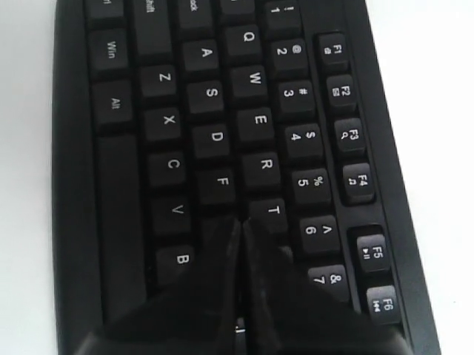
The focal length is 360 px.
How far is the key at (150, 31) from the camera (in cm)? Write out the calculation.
True span ≈ 1.5 cm
Edge pixels: (134, 33), (169, 29)
Span in pixels = sqrt((169 - 134)^2 + (33 - 29)^2) = 35 px
Depth = focal length * true span / span in pixels = 360 * 1.5 / 35 = 15.4 cm
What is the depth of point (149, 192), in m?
0.145
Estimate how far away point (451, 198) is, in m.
0.165
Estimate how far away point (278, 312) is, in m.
0.063
